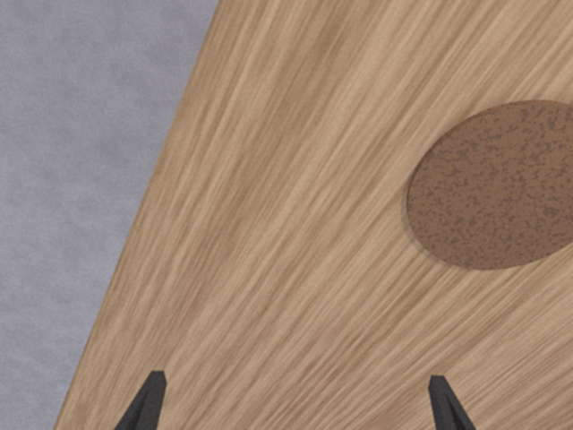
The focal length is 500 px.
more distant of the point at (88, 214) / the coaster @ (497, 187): point at (88, 214)
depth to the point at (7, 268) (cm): 146.9
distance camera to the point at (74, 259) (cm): 144.2
